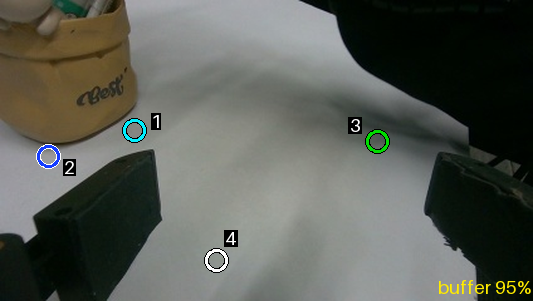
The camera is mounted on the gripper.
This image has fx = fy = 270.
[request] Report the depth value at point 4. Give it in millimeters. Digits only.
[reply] 148
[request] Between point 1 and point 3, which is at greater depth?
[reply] point 3
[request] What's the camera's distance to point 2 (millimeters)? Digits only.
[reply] 169
